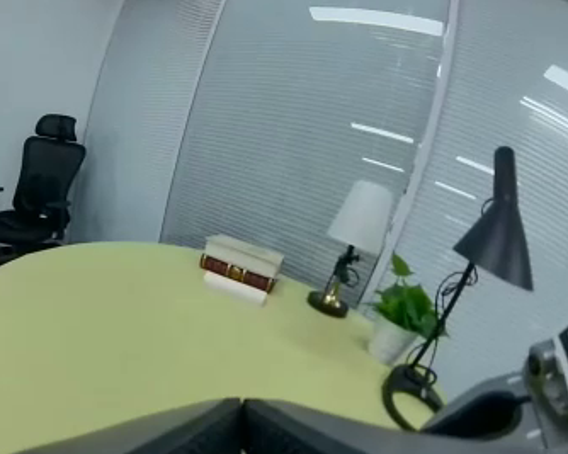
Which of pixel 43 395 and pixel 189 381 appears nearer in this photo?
pixel 43 395

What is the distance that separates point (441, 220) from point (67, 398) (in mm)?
1081

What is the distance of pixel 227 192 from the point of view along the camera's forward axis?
116.0 centimetres

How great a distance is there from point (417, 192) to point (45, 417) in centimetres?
108.8

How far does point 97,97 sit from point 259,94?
4.630 ft

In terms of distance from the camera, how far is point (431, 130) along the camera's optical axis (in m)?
0.870

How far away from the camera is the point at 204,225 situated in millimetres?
1202

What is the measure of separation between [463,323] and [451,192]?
474mm

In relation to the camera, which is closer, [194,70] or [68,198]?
[194,70]

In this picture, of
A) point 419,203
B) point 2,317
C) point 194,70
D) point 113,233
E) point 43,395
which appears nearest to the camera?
point 43,395

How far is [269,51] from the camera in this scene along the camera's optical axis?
3.590ft

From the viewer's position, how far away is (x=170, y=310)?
43.4 cm

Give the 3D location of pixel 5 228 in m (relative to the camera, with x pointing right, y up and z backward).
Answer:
(-1.618, 0.064, -0.991)

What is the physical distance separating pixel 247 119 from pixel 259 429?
3.936ft

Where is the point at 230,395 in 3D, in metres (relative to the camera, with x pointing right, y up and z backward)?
(-0.064, -0.218, -0.283)

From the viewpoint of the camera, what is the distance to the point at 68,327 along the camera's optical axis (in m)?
0.275

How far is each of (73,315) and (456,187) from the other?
3.712 feet

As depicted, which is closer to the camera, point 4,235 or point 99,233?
point 4,235

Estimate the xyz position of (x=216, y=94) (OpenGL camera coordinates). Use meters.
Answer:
(-0.305, 0.660, -1.185)

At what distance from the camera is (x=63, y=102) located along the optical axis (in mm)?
1458

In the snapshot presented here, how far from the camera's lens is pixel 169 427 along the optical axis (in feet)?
0.200

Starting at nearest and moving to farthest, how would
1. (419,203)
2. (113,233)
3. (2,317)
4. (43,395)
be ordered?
1. (43,395)
2. (2,317)
3. (419,203)
4. (113,233)

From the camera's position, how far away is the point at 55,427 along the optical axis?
13.6 centimetres
